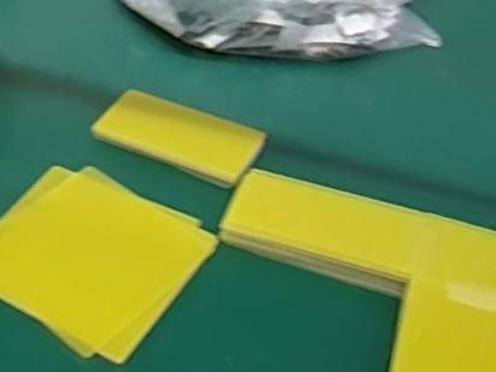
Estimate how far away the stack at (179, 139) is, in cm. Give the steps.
Edges: (103, 113), (252, 162)
True size ~ 14.4 cm
Size in pixels = sqrt((252 - 103)**2 + (162 - 113)**2) = 157 px
Focal length ~ 700 px
Depth = focal length * true size / size in pixels = 700 * 14.4 / 157 = 64.2 cm
